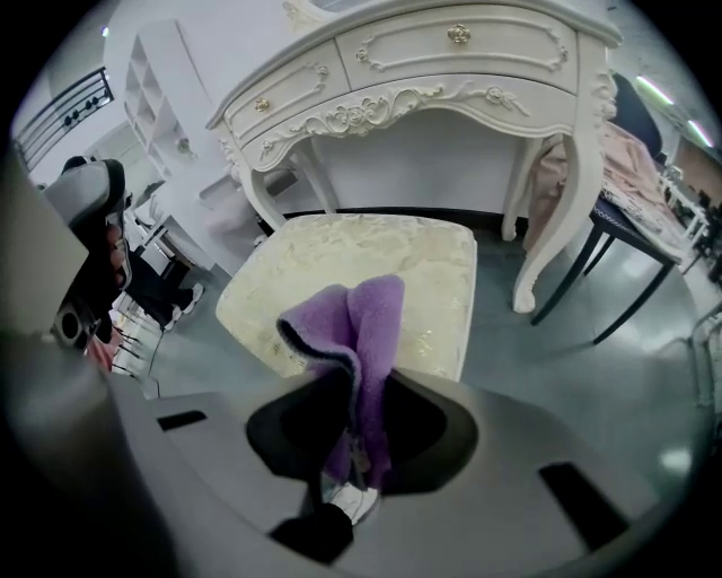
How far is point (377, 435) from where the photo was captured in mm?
87

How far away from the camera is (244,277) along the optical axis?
0.737ft

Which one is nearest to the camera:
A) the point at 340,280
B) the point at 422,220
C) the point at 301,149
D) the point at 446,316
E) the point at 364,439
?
the point at 364,439

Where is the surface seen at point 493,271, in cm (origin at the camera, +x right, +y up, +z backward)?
(52.1, 5.6, -59.3)

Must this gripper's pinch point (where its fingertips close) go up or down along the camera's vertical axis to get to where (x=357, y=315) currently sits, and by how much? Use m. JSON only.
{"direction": "up", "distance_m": 0.035}

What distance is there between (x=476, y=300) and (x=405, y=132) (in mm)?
703

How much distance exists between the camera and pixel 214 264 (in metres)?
1.301

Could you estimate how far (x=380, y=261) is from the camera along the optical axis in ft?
0.584

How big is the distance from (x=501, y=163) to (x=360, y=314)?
81.2 cm

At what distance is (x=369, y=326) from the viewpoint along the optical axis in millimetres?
94

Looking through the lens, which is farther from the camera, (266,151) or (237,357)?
(237,357)

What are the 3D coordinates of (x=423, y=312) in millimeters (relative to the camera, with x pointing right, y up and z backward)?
(49, -23, -138)

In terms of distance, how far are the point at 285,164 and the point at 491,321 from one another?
3.754ft

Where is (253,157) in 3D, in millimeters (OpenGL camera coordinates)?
(-322, 368, -366)

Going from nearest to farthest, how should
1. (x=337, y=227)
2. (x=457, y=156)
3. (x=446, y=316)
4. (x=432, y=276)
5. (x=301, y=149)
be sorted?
1. (x=446, y=316)
2. (x=432, y=276)
3. (x=337, y=227)
4. (x=457, y=156)
5. (x=301, y=149)

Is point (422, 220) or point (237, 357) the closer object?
point (422, 220)

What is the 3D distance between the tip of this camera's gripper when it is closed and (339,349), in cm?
2.4

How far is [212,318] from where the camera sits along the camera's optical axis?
90.9 cm

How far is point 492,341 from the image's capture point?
461mm

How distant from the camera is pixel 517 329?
0.449 metres

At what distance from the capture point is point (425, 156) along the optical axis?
22.75 inches

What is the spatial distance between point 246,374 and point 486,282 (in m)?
1.118

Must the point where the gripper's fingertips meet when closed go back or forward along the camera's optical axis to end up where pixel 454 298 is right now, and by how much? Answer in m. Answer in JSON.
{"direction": "forward", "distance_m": 0.032}

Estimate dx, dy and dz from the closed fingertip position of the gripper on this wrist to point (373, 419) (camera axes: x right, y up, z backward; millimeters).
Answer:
(12, -30, 17)

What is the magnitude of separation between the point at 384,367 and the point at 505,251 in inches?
33.06

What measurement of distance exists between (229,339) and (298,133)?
1.010m
